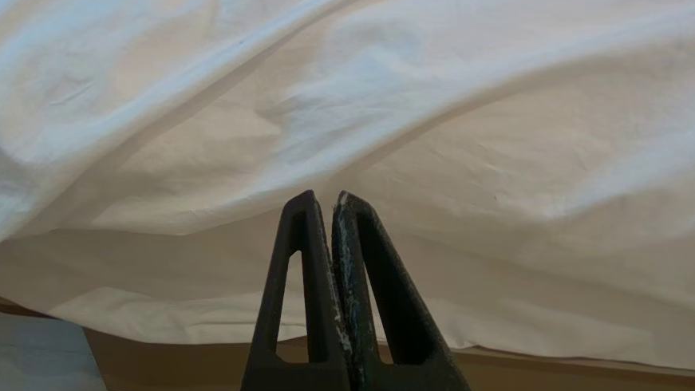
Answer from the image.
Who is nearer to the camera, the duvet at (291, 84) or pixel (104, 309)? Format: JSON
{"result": "duvet at (291, 84)"}
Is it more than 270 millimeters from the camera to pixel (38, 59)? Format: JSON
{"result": true}
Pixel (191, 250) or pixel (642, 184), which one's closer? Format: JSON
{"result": "pixel (642, 184)"}
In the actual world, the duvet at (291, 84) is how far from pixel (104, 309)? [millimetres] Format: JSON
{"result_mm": 329}
